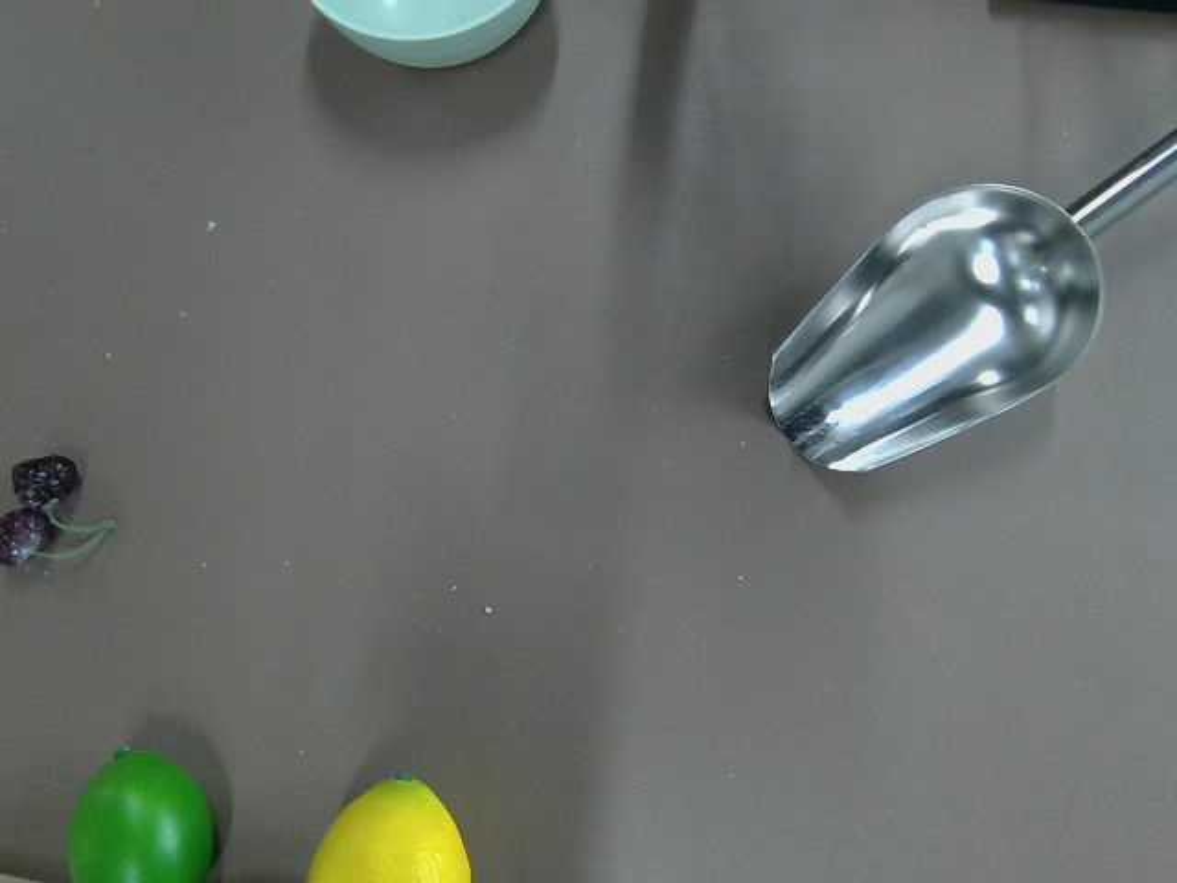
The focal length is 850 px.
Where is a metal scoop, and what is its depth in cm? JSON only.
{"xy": [970, 308], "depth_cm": 38.2}
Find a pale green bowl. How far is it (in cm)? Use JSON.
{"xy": [390, 37], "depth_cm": 39.9}
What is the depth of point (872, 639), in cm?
38.4
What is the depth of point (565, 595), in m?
0.398
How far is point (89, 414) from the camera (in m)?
0.430
